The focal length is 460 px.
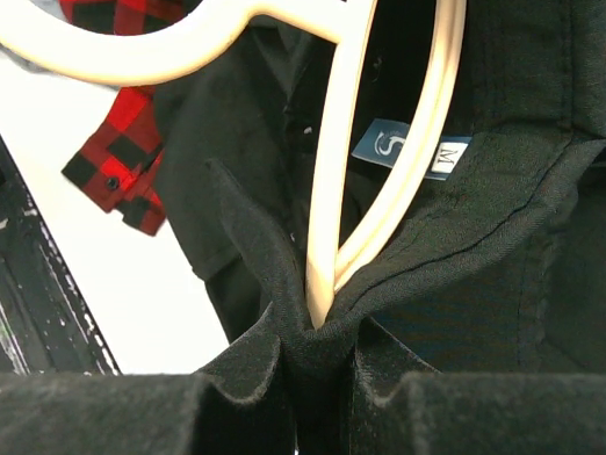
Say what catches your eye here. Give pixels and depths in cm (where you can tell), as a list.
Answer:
- black shirt (522,192): 11.5 cm
- tan hanger (337,134)

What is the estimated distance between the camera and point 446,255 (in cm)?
10.8

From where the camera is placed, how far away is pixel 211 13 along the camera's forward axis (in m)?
0.10

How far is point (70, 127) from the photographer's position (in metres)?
0.42

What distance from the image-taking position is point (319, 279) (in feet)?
0.37

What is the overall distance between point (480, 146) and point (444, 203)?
22mm

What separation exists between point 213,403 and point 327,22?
98 mm

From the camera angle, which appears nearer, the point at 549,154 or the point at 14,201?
the point at 549,154

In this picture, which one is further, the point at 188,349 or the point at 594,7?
the point at 188,349

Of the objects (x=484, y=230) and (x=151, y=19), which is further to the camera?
(x=151, y=19)

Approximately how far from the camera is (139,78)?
100mm

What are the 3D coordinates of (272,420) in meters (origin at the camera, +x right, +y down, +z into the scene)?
(-0.005, 0.029, 0.067)

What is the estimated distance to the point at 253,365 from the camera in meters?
0.08

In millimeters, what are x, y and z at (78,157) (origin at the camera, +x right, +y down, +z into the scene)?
(-194, -61, 402)

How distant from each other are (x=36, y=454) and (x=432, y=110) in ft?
0.39

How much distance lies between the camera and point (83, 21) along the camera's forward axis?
407 millimetres

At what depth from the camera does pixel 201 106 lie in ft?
0.99

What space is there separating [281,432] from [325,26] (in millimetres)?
92
